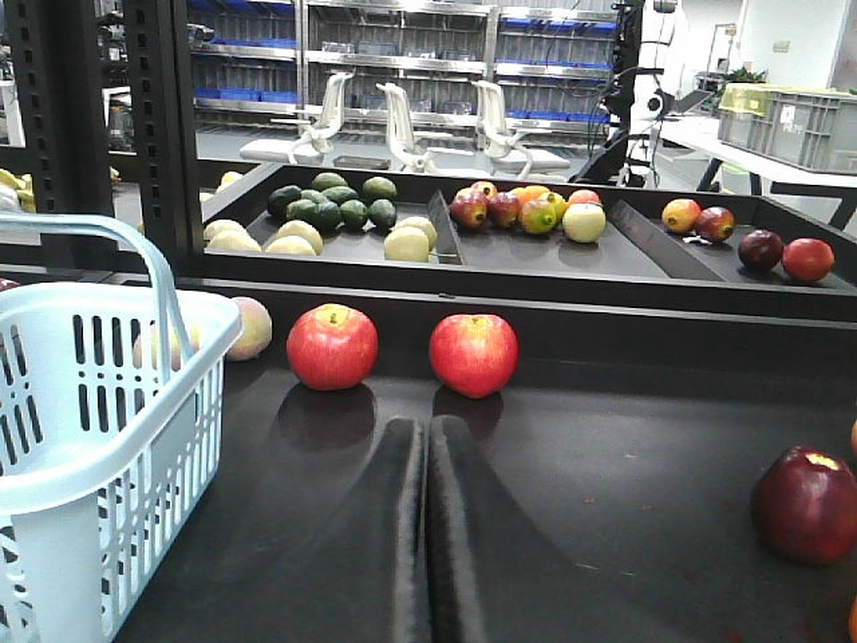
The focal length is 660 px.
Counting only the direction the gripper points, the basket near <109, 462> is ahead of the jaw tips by 186 millimeters.
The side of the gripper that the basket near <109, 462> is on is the left.
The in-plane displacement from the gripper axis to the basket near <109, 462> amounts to 157 millimeters to the left and 125 millimeters down.
